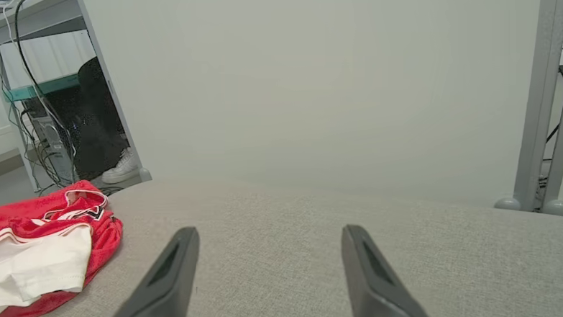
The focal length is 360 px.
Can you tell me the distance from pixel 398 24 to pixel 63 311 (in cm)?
60.6

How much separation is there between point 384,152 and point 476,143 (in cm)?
15.3

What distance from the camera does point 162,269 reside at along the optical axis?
3.36 inches

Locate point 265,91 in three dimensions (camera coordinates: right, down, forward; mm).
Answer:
(-35, -138, 770)

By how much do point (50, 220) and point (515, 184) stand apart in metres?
0.715

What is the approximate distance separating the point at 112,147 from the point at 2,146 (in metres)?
0.978

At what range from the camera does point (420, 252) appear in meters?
0.304

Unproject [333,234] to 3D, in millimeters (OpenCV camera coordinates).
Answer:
(52, 76, 351)

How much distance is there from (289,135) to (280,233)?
43.5cm

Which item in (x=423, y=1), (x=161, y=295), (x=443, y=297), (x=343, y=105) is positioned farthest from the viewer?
(x=343, y=105)

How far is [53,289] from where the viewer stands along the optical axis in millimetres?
292

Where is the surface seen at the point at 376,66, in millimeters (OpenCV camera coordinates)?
(163, -156, 645)

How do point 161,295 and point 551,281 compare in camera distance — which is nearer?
point 161,295

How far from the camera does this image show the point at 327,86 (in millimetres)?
699

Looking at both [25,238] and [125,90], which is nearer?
[25,238]

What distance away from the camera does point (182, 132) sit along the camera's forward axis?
942 millimetres

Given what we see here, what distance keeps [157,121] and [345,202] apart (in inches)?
27.69

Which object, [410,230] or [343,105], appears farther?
[343,105]

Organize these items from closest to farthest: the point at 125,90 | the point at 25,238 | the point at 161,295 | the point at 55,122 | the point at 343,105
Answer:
the point at 161,295 → the point at 25,238 → the point at 343,105 → the point at 125,90 → the point at 55,122

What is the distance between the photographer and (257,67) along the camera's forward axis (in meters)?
0.760

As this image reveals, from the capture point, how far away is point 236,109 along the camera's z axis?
82.6 cm

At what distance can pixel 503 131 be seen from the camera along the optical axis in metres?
0.583

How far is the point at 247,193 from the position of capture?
496mm
